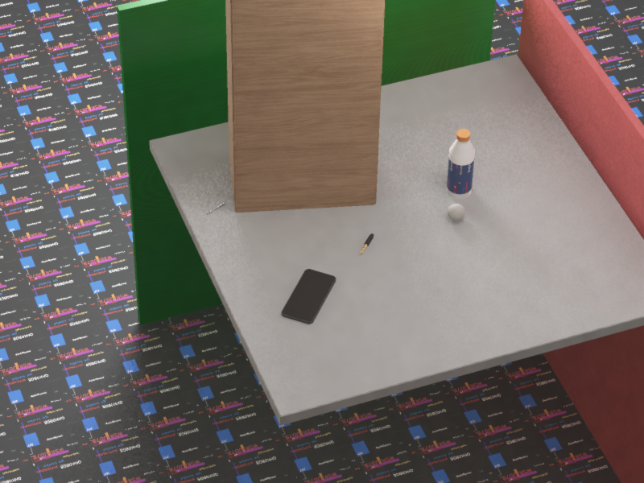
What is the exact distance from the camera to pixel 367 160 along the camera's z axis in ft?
15.350

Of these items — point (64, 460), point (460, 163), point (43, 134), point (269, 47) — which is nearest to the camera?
point (269, 47)

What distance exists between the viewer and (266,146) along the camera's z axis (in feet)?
15.163

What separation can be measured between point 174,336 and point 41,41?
1.294m

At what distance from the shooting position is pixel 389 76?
5286 mm

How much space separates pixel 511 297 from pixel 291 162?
1.859 feet

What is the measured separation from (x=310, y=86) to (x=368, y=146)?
223mm

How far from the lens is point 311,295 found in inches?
179.49

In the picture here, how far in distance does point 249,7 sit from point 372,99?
1.219ft

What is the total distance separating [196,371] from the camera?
17.908ft

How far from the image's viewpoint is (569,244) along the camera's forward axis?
469.5 cm

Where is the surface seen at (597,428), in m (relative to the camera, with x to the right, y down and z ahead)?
(0.685, 0.465, 5.279)

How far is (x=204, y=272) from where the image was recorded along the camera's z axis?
5.522 meters

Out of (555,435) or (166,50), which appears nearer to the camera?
(166,50)

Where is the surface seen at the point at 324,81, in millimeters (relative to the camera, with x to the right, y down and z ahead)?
(6, -339, 4507)

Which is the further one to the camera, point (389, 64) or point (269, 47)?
point (389, 64)

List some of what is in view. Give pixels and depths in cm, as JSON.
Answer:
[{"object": "phone", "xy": [308, 296], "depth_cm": 455.7}, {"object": "ball", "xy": [456, 212], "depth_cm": 471.3}]

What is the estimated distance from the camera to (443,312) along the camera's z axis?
4.540 metres
